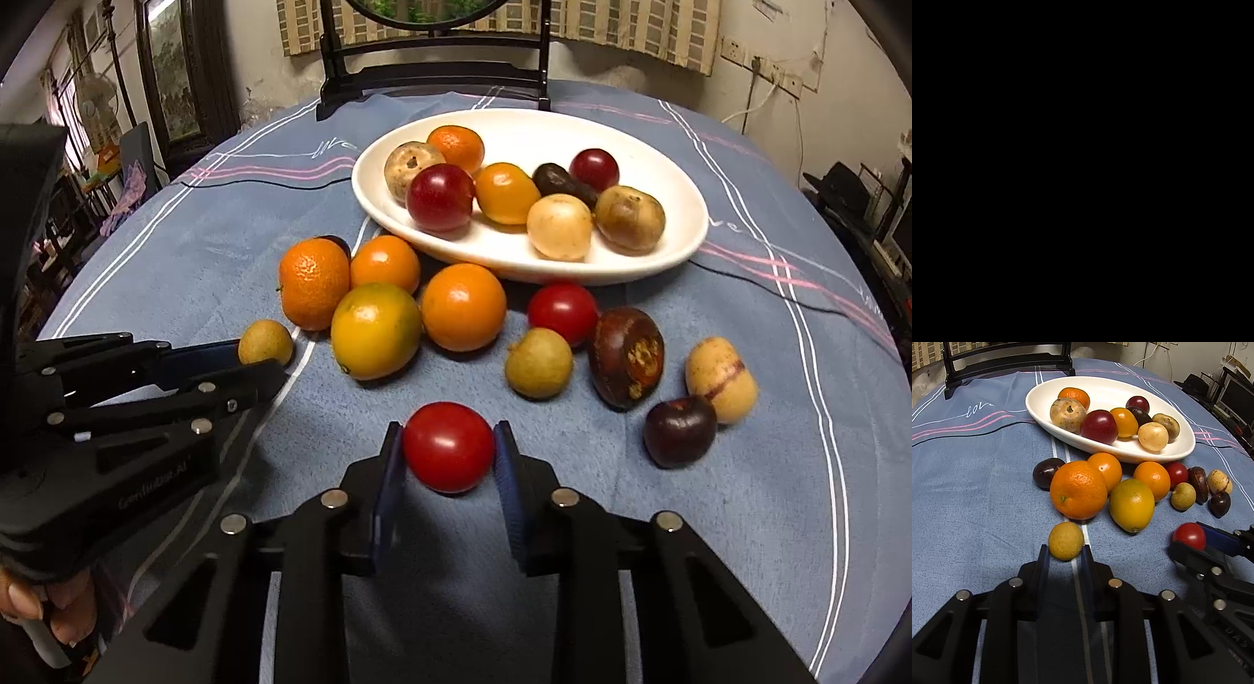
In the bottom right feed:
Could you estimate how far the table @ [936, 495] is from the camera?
0.132 metres

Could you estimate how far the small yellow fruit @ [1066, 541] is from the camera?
0.114 metres

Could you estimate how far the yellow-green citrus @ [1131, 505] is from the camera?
0.123 metres

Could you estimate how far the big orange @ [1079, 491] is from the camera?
0.118 metres

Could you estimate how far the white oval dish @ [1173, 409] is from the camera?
0.246 metres

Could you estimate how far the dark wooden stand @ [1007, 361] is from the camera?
0.310 metres

